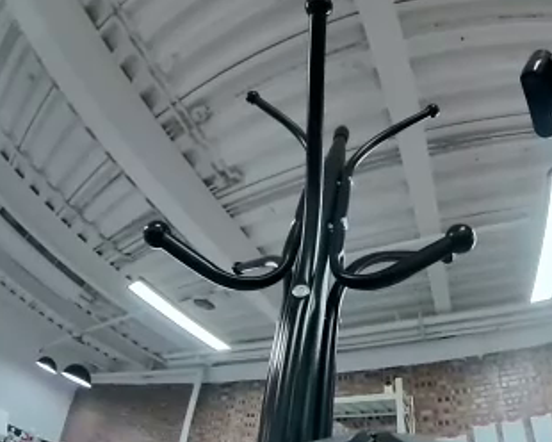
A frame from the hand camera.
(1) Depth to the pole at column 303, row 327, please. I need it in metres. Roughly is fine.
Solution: roughly 0.18 m
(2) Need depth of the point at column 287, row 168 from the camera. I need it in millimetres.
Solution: roughly 2030 mm
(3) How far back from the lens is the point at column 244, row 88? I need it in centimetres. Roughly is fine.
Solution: roughly 175 cm
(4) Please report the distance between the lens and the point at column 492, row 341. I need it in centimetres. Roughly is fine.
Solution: roughly 193 cm
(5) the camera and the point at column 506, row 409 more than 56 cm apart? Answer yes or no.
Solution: yes
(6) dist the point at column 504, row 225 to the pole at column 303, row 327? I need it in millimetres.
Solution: roughly 1874 mm
